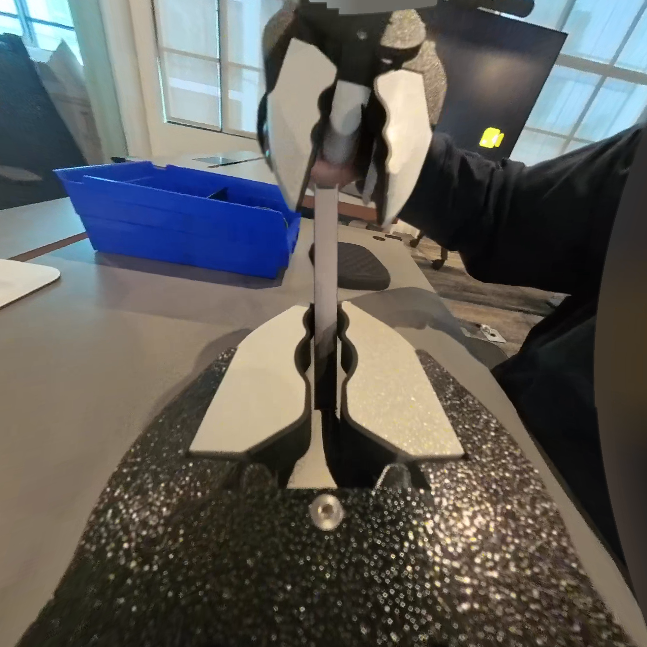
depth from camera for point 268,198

0.528 meters

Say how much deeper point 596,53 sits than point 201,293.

2.620 meters

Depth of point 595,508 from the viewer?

0.191 meters

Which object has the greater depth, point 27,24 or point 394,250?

point 27,24

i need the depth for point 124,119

3.215 meters

